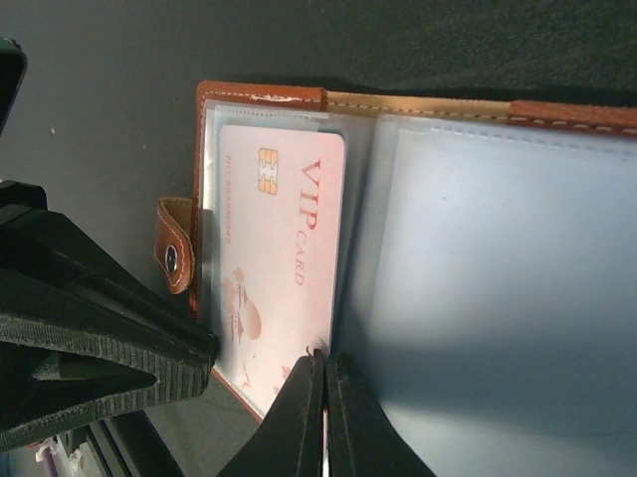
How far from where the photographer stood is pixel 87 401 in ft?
0.399

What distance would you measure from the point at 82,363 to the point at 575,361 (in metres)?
0.147

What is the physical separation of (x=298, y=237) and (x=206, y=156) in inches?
1.88

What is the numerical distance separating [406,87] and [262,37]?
0.054 m

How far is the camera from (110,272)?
129 mm

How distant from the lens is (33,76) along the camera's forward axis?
31.0 centimetres

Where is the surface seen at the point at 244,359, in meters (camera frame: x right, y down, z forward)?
(-0.023, 0.039, 0.126)

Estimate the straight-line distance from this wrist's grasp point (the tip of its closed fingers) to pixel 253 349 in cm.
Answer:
3.4

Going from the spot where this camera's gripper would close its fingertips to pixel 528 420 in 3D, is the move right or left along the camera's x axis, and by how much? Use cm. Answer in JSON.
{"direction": "right", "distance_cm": 3.8}

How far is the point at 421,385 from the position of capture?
0.087 meters

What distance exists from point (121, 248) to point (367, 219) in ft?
0.544

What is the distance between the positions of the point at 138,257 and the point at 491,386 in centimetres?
17.1

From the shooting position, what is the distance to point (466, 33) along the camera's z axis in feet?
0.242

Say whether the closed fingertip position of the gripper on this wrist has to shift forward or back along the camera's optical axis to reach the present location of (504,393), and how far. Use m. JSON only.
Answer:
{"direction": "back", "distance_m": 0.020}

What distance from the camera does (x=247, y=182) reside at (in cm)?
11.3

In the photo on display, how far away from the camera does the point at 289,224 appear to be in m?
0.102

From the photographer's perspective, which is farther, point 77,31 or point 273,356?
point 77,31

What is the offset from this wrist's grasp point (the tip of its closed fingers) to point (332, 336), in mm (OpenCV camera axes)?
(2, -8, 5)

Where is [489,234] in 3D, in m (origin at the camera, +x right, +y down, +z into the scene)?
(0.034, -0.001, 0.075)

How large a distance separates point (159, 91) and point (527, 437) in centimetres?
16.9

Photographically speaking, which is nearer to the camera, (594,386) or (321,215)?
(594,386)

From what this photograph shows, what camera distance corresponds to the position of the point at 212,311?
0.136 m

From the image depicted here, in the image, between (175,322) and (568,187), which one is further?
(175,322)

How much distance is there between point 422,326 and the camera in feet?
0.284

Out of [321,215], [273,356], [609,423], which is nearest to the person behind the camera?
[609,423]

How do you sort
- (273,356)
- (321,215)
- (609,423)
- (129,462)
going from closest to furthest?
(609,423) < (321,215) < (273,356) < (129,462)

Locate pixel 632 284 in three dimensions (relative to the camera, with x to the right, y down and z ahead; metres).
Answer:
(0.050, 0.007, 0.061)
